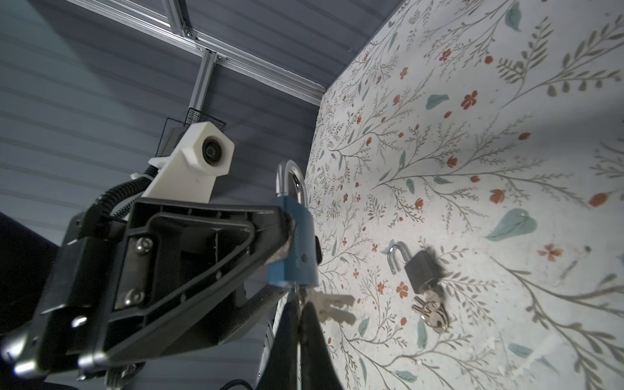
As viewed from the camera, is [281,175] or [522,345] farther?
[522,345]

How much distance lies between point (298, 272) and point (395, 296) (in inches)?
8.46

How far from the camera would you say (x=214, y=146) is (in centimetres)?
16.8

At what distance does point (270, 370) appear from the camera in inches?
2.31

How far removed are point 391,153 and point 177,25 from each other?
2.187 feet

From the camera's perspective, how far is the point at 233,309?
129 mm

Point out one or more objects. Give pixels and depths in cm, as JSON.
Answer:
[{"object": "key", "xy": [301, 290], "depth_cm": 9.6}, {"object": "steel shackle", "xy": [281, 180], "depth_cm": 10.6}]

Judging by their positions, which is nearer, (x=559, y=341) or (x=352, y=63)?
(x=559, y=341)

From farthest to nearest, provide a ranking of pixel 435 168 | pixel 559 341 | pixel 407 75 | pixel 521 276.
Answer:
pixel 407 75 → pixel 435 168 → pixel 521 276 → pixel 559 341

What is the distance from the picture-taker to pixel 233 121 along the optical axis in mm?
697

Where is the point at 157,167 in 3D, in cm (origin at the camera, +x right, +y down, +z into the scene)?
(-11.0, -1.6, 16.9)

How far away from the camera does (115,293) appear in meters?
0.09

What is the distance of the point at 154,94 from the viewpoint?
633 mm

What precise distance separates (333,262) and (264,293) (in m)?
0.30

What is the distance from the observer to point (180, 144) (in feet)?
0.52

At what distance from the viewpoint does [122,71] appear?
0.61 meters

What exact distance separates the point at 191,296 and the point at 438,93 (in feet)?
1.02

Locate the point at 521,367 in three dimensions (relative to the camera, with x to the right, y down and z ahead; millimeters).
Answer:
(145, 108, 143)
